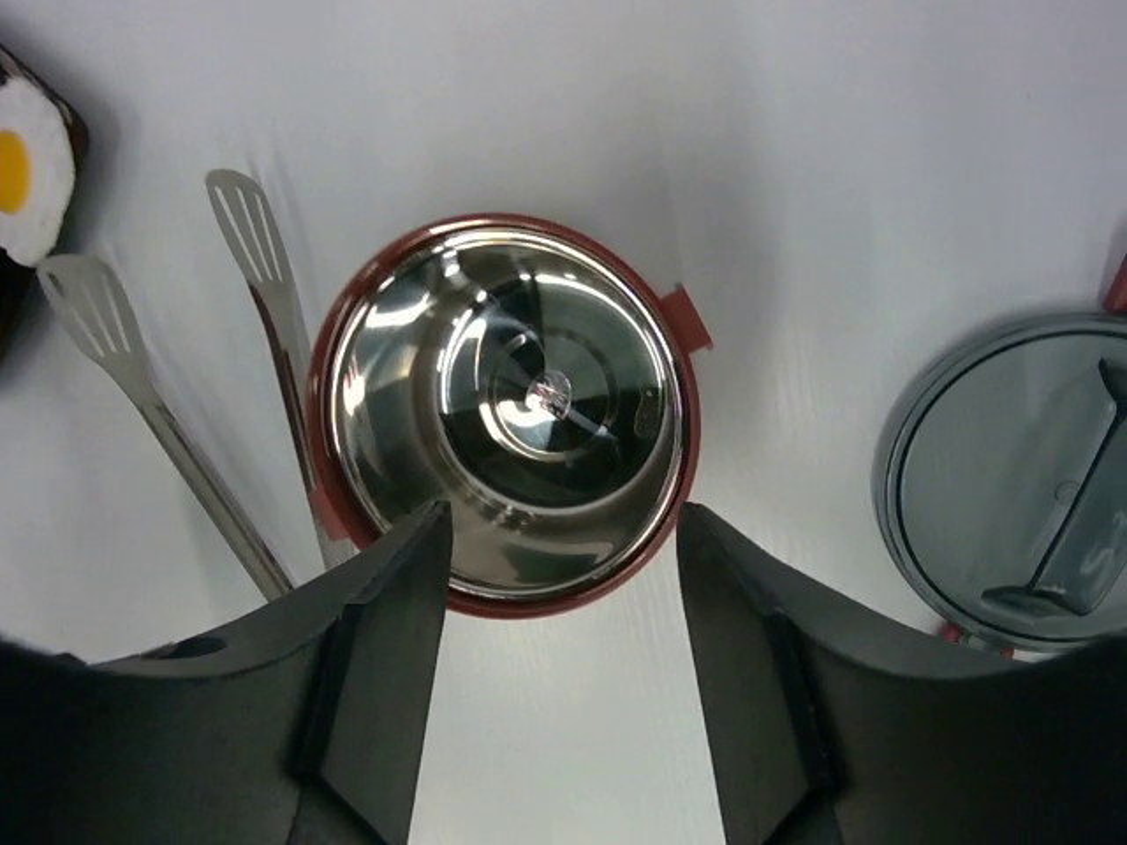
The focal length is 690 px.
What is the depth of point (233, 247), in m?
0.351
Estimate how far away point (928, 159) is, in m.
0.281
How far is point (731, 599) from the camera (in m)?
0.103
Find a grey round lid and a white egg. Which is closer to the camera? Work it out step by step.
Grey round lid: at (999, 479), depth ≈ 29.0 cm
White egg: at (37, 157), depth ≈ 33.0 cm
Depths: 29.0 < 33.0
Closer: grey round lid
